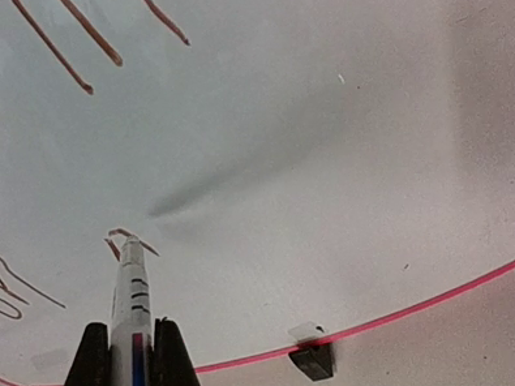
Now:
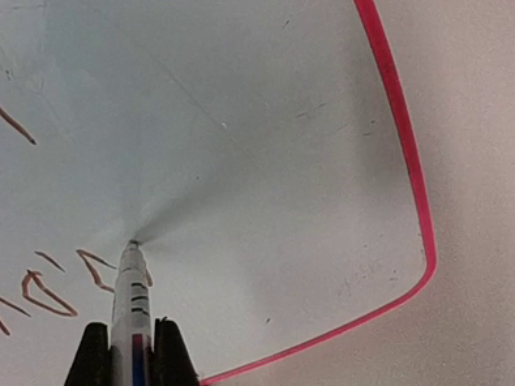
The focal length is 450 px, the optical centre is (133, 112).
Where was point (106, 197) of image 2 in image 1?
[261, 109]
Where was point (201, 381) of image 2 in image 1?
[325, 338]
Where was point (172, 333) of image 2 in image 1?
on the gripper
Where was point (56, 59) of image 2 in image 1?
out of view
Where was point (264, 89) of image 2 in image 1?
out of view
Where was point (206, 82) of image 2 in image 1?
out of view
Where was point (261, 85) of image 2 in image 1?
out of view
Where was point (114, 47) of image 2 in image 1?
out of view
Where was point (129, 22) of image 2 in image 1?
out of view
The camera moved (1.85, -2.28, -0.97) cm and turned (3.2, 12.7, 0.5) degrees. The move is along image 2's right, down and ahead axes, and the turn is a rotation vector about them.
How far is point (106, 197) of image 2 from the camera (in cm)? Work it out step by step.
In image 1: (261, 109)
Lens distortion: small
Corrected for the turn = (261, 109) rotated by (-3.2, -12.7, -0.5) degrees = (158, 133)
Shift in y = 133 - 197 = -64 px
Pixels from centre = 133 - 112 = 21 px
Depth = (focal length * move down - pixels from centre * move ahead) / shift = (450 * (-2.28) - 21 * (-0.97)) / (-64) = (-1026 - (-20.37)) / (-64) = -1005.63 / (-64) = 15.7 cm
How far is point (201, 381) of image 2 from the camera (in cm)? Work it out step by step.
In image 1: (325, 338)
Lens distortion: too large to triangulate
Estimated depth ≈ 23.1 cm
